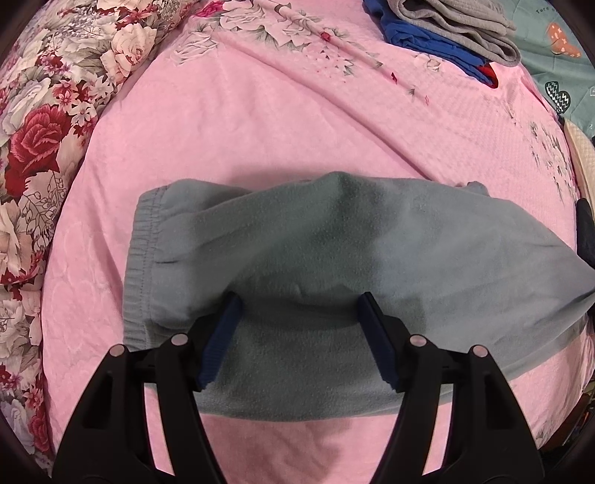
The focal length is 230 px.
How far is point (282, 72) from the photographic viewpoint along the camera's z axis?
17.1cm

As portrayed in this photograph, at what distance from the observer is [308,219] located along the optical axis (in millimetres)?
112

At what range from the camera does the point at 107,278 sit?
11.0 centimetres

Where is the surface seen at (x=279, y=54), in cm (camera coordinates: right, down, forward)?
(-1.8, -18.2, 17.6)

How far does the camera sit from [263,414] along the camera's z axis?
3.67 inches

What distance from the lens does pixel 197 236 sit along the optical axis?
0.338 feet

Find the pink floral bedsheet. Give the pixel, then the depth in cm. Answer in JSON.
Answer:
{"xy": [242, 130], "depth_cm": 15.2}

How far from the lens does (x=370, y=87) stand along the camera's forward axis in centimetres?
17.5

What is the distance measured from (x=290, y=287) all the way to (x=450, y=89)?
297mm

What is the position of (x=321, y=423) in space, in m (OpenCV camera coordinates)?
(0.014, 0.110, 0.101)

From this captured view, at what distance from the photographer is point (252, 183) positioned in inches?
5.65

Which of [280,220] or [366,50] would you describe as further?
[366,50]

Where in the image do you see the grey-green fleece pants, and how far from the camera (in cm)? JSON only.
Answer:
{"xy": [334, 253], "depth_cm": 11.7}

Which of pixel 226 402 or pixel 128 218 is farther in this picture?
pixel 128 218

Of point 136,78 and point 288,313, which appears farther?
point 136,78

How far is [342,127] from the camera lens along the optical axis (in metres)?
0.160

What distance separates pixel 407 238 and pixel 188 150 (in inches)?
6.25

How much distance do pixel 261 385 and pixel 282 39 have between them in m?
0.306

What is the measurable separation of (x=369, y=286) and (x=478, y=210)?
0.108 metres
